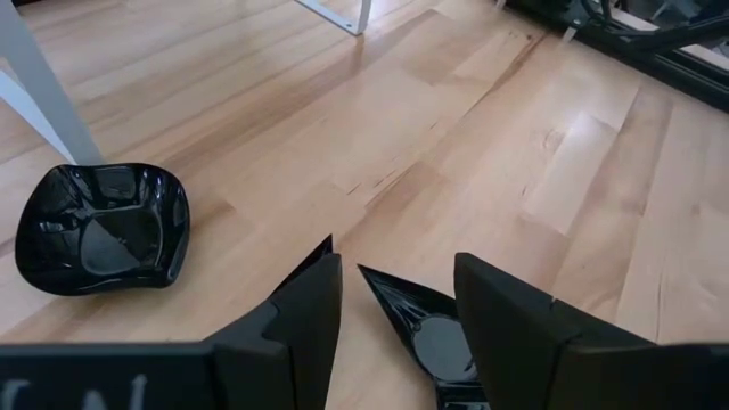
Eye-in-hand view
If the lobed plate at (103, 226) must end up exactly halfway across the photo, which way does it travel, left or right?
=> right
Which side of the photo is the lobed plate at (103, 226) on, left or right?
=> left
